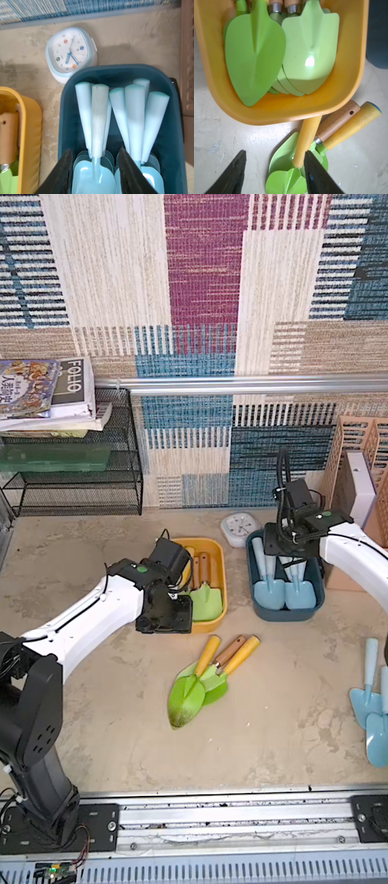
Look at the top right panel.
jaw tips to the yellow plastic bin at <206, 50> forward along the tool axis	3.6 centimeters.
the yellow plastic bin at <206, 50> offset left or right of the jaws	Left 6.1 centimeters.
